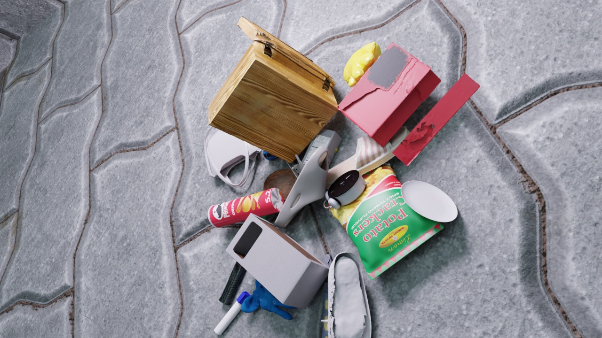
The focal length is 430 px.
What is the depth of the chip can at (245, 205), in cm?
121.9
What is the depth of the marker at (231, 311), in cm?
117.0
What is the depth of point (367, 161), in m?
1.094
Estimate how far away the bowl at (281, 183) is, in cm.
124.4
